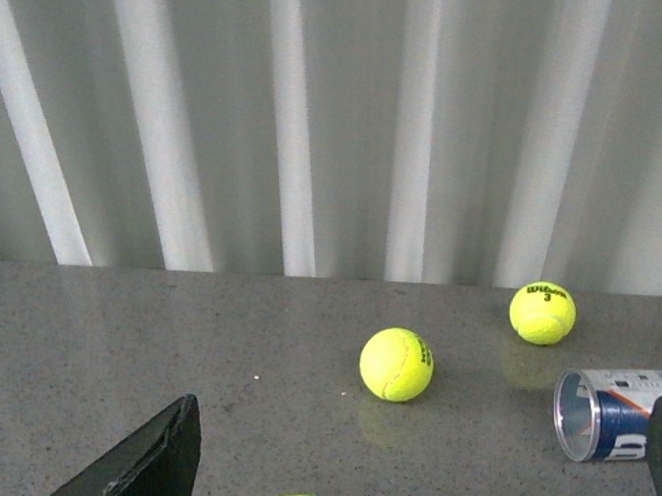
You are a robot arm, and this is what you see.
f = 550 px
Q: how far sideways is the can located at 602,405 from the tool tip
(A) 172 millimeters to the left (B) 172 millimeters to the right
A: (B) 172 millimeters to the right
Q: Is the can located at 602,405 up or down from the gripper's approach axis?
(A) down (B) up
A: (A) down
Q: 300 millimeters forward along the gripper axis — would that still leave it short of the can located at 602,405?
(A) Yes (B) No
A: (B) No
